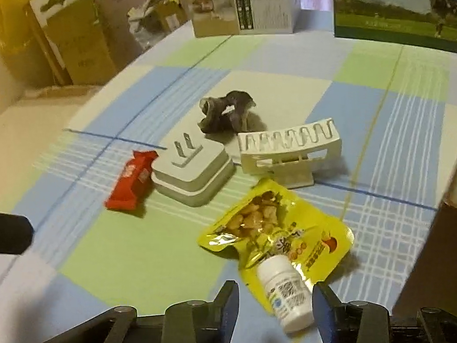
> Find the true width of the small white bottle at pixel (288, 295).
2.5 centimeters wide.
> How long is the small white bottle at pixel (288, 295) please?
Looks like 5.2 centimeters.
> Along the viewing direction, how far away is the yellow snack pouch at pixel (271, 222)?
25.2 centimeters or so.
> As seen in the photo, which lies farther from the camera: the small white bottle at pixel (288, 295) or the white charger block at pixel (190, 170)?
The white charger block, by depth.
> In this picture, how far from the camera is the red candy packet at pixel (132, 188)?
28.7 centimeters, roughly.
